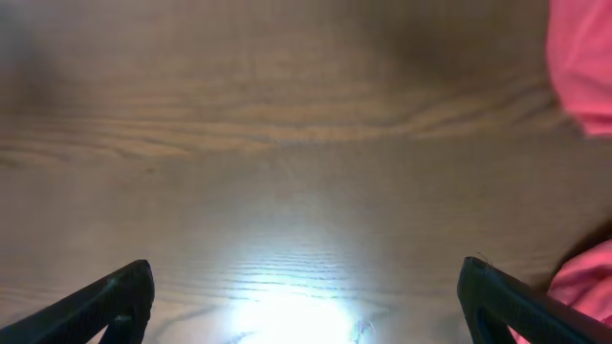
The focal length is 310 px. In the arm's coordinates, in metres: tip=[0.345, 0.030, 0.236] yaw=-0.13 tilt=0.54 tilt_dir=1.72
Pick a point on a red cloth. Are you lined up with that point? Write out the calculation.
Red cloth: at (583, 57)
Going straight down, the gripper lands at: (341, 223)
Gap right in the image ≈ 0.237 m
Gap up in the image ≈ 0.166 m
Image right, in the arm's axes = (cos(yaw), sin(yaw)) = (cos(-0.13), sin(-0.13)) = (0.992, -0.130)
Image up, in the arm's axes = (-sin(yaw), cos(yaw)) = (0.130, 0.992)
Move = gap right × image right + gap up × image up = 0.237 × (0.992, -0.130) + 0.166 × (0.130, 0.992) = (0.257, 0.134) m
Target = tip + move = (0.345, 0.030) + (0.257, 0.134) = (0.602, 0.164) m
Distance to move = √(0.257² + 0.134²) = 0.290 m
Lined up (within 0.02 m)? 0.290 ≥ 0.02, so no
